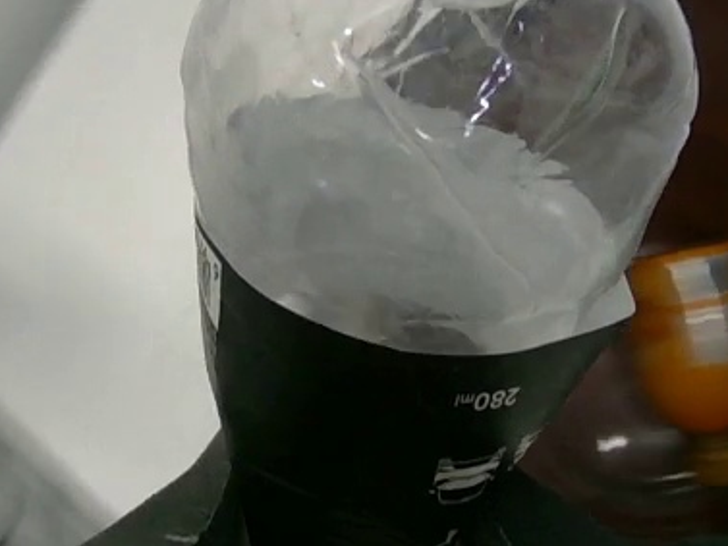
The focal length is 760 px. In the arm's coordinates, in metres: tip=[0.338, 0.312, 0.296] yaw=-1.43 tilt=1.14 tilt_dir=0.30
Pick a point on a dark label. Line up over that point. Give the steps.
Dark label: pixel (383, 427)
Going straight down, the gripper lands at: (352, 425)
Gap right in the image ≈ 0.024 m
Gap up in the image ≈ -0.007 m
Image right, in the arm's axes = (cos(yaw), sin(yaw)) = (cos(-1.43), sin(-1.43)) = (0.140, -0.990)
Image up, in the arm's axes = (-sin(yaw), cos(yaw)) = (0.990, 0.140)
Move = gap right × image right + gap up × image up = 0.024 × (0.140, -0.990) + (-0.007) × (0.990, 0.140) = (-0.004, -0.025) m
New position = tip + move = (0.338, 0.312) + (-0.004, -0.025) = (0.334, 0.287) m
Distance to move = √((-0.004)² + (-0.025)²) = 0.025 m
Lined up already (within 0.02 m)? 0.025 ≥ 0.02, so no
